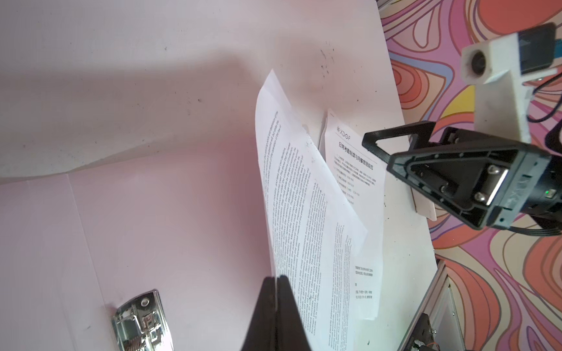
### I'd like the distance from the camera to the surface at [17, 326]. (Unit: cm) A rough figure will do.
~14 cm.

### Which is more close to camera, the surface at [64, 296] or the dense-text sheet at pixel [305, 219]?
The surface at [64, 296].

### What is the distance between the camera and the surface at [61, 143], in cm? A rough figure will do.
~16 cm.

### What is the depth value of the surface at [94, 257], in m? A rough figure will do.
~0.16 m.

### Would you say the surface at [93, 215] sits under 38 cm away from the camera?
Yes.

